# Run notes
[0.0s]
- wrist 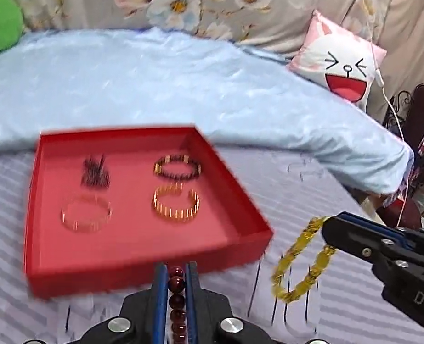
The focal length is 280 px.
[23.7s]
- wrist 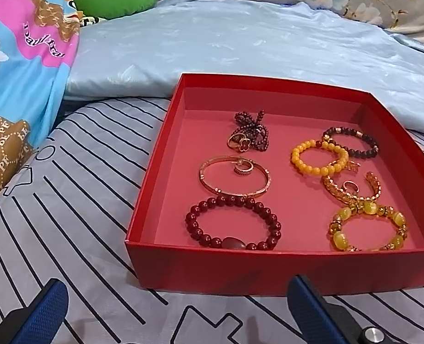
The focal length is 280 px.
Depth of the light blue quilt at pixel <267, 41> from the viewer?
50.4 cm
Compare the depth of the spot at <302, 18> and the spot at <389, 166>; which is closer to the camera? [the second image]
the spot at <389, 166>
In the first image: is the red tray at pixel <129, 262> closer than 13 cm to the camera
no
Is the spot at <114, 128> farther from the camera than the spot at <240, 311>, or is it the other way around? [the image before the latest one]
the spot at <114, 128>
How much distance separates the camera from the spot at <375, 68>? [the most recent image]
46.8 cm
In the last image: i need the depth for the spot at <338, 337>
6.8 cm
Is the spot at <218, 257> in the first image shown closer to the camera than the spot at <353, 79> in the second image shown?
yes
